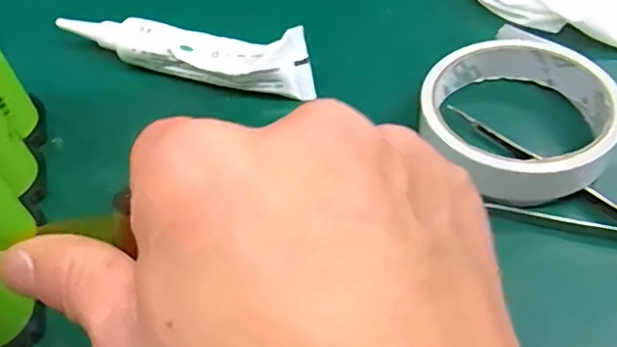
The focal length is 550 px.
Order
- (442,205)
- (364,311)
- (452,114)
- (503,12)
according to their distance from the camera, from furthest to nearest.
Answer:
1. (503,12)
2. (452,114)
3. (442,205)
4. (364,311)

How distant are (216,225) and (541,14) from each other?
0.912 feet

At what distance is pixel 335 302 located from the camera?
0.311 ft

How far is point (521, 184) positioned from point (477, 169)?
0.066 feet

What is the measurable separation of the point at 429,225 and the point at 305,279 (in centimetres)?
3.3

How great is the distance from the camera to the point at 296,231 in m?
0.097

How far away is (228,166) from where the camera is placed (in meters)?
0.099

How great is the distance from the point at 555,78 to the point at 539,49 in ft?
0.064

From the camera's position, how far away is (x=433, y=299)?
10.5cm

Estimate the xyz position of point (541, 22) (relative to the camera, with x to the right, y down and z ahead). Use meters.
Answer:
(0.133, -0.086, 0.310)

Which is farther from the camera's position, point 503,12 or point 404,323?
point 503,12

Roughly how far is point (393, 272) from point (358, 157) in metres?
0.023

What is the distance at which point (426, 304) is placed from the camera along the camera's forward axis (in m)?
0.103

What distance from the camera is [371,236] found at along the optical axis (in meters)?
0.102

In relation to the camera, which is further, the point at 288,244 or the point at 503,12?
the point at 503,12

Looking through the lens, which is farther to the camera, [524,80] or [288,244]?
[524,80]

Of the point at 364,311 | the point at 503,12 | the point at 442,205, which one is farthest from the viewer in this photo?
the point at 503,12

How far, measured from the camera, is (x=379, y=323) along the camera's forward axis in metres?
0.095

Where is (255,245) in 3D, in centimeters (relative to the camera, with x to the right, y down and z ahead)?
(-0.9, 1.3, 9.6)

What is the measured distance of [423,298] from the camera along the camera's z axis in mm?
103

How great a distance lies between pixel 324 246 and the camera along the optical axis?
0.098 meters

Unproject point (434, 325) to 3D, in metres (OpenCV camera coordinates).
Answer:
(0.024, 0.028, 0.102)
